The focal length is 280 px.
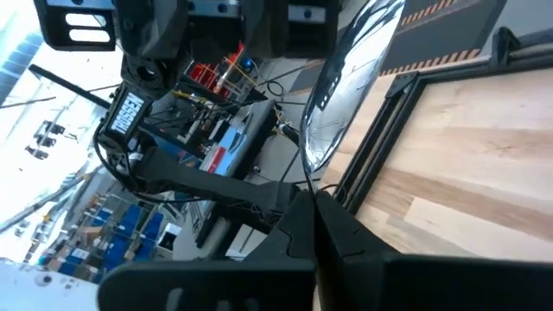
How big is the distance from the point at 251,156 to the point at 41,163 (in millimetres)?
4360

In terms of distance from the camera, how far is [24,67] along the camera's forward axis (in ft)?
9.416

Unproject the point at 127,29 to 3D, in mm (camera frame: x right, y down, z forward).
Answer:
(-86, -72, 157)

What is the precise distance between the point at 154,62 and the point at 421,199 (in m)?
0.412

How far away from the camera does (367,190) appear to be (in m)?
0.549

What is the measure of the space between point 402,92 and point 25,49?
12.397 ft

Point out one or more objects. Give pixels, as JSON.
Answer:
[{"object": "stem", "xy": [312, 183]}]

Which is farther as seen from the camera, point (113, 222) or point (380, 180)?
point (113, 222)

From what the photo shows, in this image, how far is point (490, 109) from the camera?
41.8 centimetres

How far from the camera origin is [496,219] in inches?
13.22

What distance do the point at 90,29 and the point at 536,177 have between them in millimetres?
455

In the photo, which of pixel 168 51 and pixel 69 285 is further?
pixel 69 285

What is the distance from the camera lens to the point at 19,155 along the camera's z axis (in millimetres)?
3743

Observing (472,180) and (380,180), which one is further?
(380,180)

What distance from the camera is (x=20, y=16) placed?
281.0 cm

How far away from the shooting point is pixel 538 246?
0.957 feet

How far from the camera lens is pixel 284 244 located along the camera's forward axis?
0.065 metres

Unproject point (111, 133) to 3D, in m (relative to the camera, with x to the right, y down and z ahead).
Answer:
(-0.231, -0.032, 0.383)
